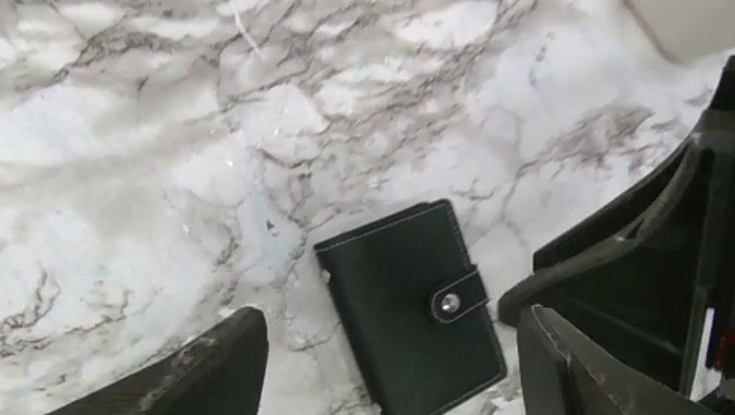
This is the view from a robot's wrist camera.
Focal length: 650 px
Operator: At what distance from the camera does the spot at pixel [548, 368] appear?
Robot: Roughly 0.116 m
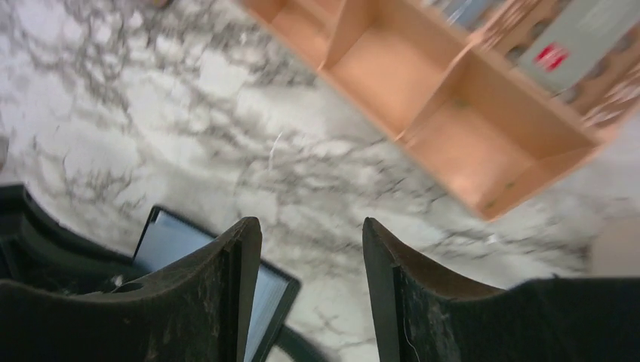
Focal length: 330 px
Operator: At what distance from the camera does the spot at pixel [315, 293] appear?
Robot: Roughly 0.281 m
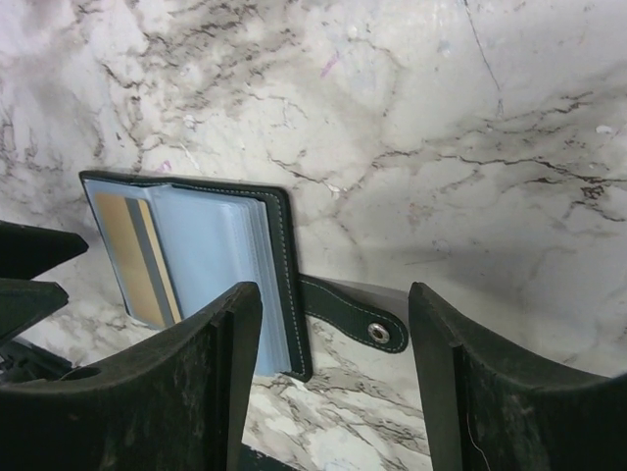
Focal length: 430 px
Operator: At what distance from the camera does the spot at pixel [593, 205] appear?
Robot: Roughly 0.118 m
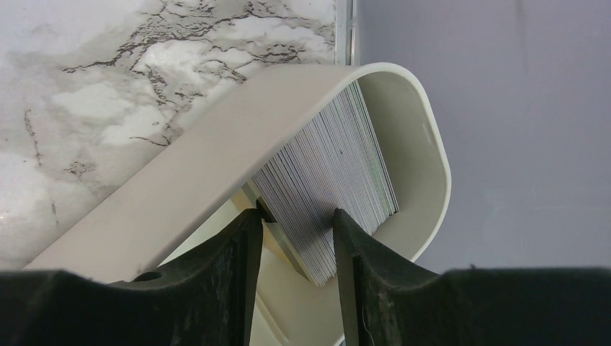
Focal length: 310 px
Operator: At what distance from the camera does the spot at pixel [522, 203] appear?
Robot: Roughly 0.173 m
